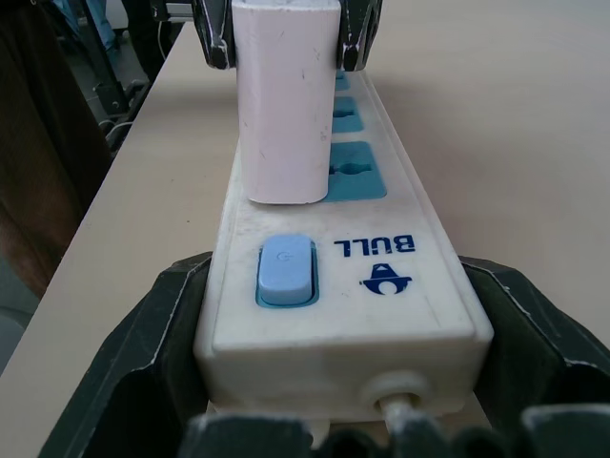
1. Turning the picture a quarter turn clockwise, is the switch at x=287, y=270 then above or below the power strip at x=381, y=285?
above
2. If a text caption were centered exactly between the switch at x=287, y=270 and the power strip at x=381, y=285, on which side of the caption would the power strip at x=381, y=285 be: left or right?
right
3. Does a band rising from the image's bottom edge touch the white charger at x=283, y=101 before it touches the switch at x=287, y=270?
no
